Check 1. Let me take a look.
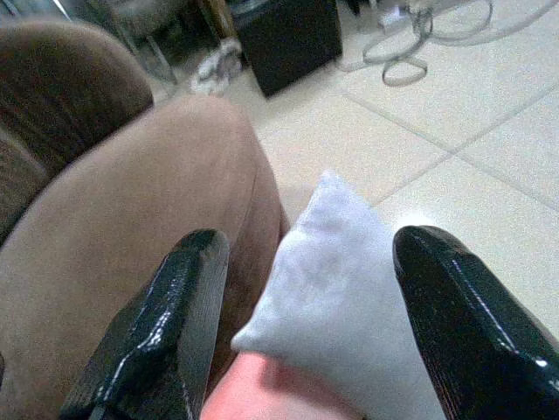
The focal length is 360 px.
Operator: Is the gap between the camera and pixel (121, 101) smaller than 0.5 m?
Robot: No
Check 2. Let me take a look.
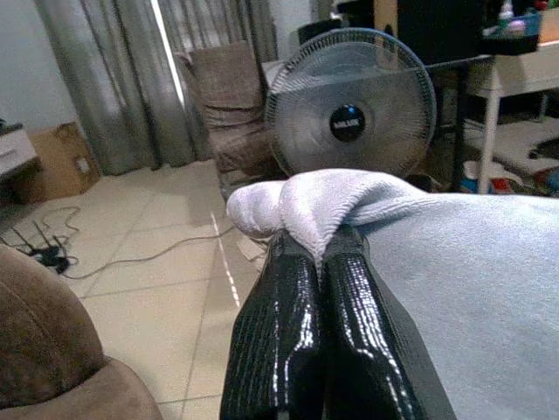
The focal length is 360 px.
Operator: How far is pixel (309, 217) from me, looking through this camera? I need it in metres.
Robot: 0.087
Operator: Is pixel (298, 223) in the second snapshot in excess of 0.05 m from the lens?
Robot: Yes
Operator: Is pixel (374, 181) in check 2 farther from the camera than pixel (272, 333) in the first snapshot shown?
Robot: No
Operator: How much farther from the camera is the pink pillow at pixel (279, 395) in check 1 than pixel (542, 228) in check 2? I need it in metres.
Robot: 0.368
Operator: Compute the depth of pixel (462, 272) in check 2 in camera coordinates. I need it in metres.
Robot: 0.094
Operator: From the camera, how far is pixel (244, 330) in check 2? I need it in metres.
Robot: 0.064
